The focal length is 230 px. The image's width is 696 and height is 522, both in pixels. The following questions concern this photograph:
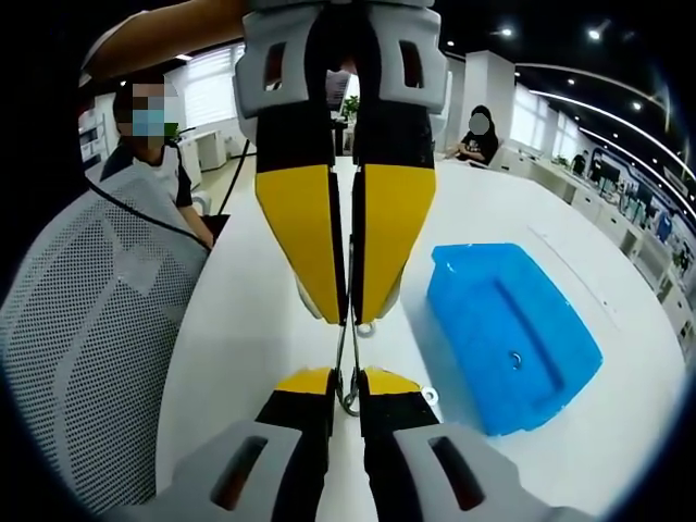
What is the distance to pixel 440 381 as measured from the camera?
0.494 ft

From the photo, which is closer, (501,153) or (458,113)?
(501,153)

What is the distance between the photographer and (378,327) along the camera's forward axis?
191mm

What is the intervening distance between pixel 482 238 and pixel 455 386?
253 millimetres

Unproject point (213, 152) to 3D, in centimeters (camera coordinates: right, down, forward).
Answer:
(-238.2, -198.2, 313.9)

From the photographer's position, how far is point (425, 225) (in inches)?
13.18

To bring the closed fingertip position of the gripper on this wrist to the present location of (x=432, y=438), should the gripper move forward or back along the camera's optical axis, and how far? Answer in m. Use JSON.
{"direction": "back", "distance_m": 0.073}

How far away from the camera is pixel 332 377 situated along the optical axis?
0.094 meters

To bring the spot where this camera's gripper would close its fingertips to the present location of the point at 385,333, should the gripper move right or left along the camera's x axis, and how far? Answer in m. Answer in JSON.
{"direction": "right", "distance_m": 0.025}

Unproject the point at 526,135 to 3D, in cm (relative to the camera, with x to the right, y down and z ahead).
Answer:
(376.8, -280.9, 323.0)

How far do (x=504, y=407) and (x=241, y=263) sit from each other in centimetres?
28.3

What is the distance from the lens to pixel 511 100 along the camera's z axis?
8.769ft

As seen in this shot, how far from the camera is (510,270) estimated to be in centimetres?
21.6

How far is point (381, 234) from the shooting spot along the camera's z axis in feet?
0.207

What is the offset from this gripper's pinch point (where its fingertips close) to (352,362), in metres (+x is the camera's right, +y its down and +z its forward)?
(-0.002, 0.011, 0.038)

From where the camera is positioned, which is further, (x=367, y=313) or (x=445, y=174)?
(x=445, y=174)

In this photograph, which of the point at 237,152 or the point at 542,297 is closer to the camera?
the point at 542,297

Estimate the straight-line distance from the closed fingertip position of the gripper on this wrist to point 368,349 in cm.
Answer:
5.0

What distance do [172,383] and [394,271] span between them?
193mm

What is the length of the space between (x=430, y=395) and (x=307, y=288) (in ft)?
0.446

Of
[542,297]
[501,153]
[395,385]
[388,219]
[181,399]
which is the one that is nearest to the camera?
[388,219]

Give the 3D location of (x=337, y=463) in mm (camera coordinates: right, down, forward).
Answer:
(-8, 122, 104)

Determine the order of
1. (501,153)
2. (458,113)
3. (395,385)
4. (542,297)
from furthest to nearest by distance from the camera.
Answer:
(458,113) → (501,153) → (542,297) → (395,385)

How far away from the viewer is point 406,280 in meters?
0.240

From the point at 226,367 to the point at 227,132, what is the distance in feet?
15.673

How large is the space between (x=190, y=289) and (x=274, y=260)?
0.111m

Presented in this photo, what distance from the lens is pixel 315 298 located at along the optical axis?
67 mm
